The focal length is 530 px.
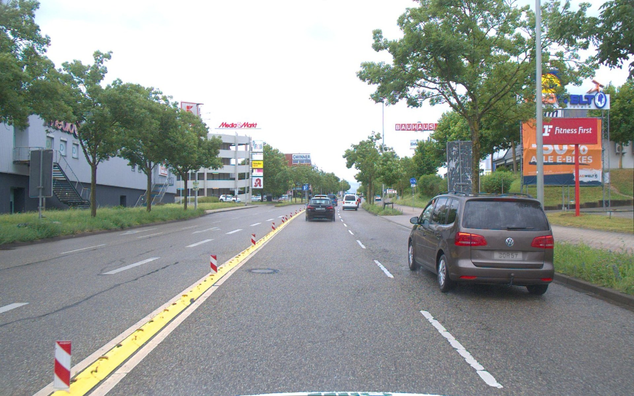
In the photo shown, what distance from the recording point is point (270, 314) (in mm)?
7009

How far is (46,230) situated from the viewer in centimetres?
2067

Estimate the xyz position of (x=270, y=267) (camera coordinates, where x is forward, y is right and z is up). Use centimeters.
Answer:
(1167, -112, -152)

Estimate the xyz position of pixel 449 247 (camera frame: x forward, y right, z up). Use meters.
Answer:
(8.82, 2.10, -0.84)

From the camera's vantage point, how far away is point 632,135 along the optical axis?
43.9 meters

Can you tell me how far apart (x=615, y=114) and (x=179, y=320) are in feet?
151

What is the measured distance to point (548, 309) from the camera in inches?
301

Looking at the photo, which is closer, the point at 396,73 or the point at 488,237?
the point at 488,237

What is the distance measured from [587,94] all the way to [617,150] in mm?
19214

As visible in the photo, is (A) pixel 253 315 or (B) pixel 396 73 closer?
(A) pixel 253 315

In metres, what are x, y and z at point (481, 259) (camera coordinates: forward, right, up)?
(7.69, 2.29, -0.90)

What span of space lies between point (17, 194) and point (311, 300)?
1826 inches

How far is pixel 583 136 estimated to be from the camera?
27010mm

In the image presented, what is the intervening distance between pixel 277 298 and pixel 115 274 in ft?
15.2

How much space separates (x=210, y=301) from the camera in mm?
7734

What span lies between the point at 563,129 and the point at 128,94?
76.7ft

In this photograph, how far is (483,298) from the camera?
26.3ft

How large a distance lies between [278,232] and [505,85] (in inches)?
439

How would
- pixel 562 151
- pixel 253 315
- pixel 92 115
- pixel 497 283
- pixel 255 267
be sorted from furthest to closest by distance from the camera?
pixel 562 151
pixel 92 115
pixel 255 267
pixel 497 283
pixel 253 315

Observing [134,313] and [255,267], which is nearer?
[134,313]

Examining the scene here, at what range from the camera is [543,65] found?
1616 centimetres

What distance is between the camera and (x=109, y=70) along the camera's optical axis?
3079 centimetres

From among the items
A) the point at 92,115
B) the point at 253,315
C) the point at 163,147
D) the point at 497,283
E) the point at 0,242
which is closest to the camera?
the point at 253,315
